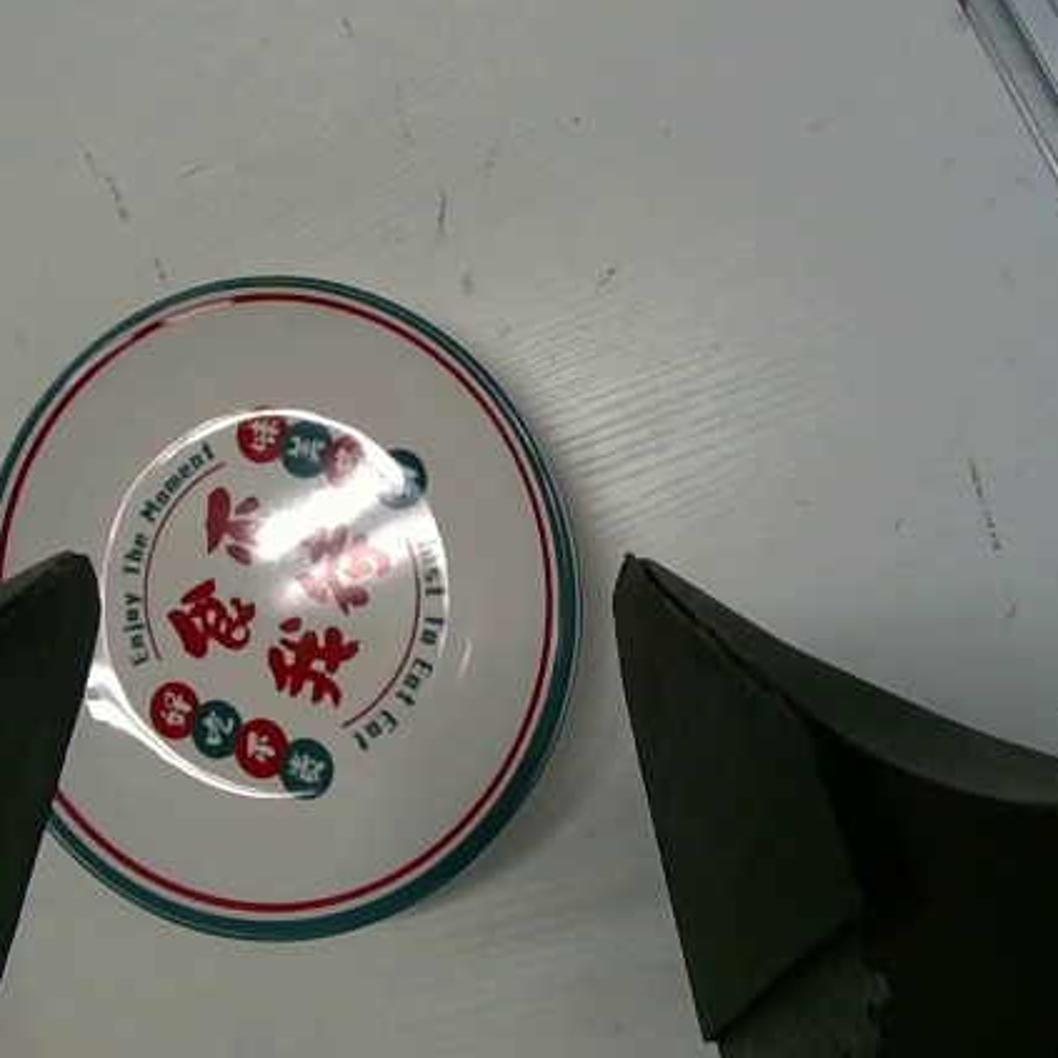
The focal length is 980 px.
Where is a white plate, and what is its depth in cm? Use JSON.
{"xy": [313, 508], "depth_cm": 31.3}
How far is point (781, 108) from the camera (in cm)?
29.9
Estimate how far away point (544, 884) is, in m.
0.30
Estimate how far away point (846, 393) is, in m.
0.28
